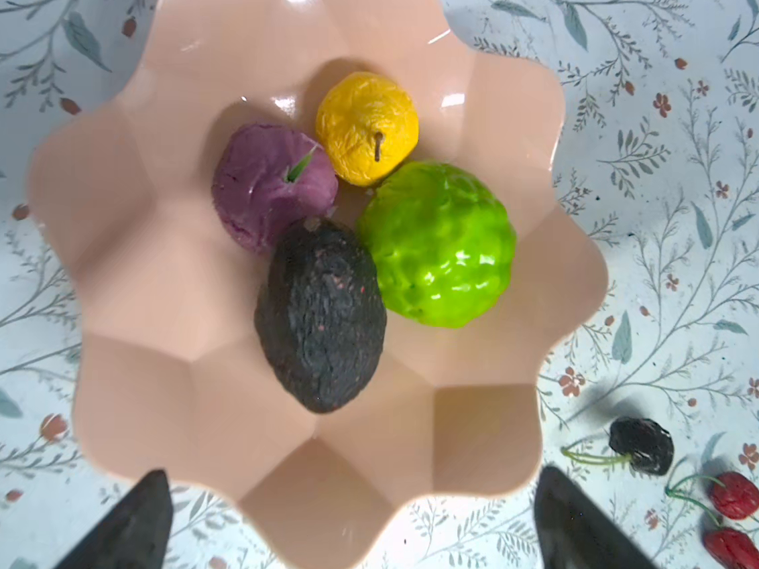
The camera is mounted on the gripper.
Which side of the bumpy lime-green ball, right or left in the camera view, faces away from the purple fruit at (271,192)?
right

Which sits closer to the frame's left border: the purple fruit at (271,192) or the bumpy lime-green ball?
the purple fruit

